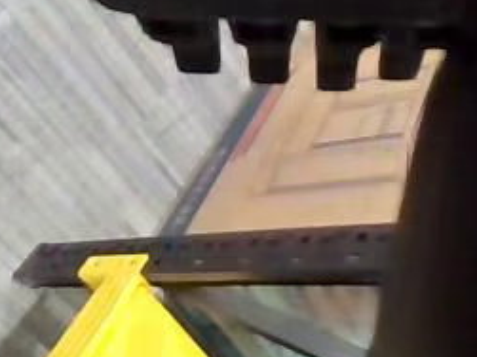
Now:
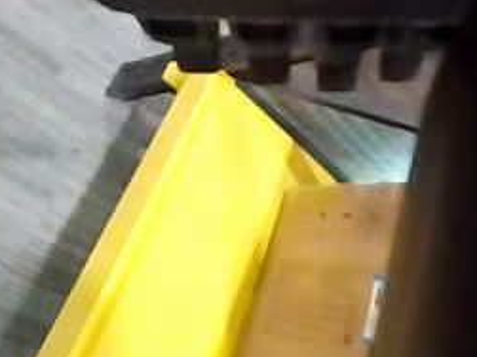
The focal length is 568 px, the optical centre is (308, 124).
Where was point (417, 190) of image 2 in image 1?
on the gripper
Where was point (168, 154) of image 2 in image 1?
out of view
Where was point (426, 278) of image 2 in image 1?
on the gripper
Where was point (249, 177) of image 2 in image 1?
out of view
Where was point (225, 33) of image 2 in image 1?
on the gripper
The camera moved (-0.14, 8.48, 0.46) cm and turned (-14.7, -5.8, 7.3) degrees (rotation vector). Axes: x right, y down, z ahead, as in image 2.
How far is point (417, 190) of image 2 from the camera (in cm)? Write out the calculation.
Match in image 1: it moves with the camera, so can't triangulate
Depth: about 6.1 cm
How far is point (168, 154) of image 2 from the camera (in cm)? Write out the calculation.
Match in image 1: out of view, so can't triangulate
Depth: about 59.1 cm
